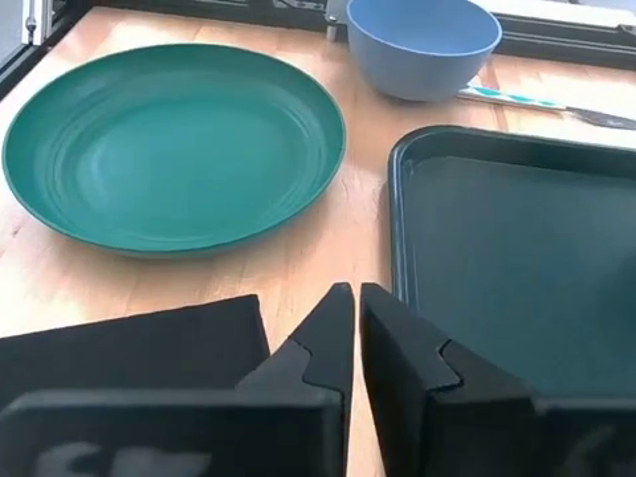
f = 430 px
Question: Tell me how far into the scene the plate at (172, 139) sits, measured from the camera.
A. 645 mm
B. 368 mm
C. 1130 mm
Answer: B. 368 mm

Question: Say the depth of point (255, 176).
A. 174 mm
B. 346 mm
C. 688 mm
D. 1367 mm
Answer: B. 346 mm

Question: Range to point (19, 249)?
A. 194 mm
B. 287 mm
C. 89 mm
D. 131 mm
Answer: B. 287 mm

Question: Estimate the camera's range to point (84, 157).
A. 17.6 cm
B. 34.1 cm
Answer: B. 34.1 cm

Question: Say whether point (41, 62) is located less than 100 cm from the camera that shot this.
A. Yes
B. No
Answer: A. Yes

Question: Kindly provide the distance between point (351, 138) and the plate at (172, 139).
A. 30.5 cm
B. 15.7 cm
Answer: B. 15.7 cm

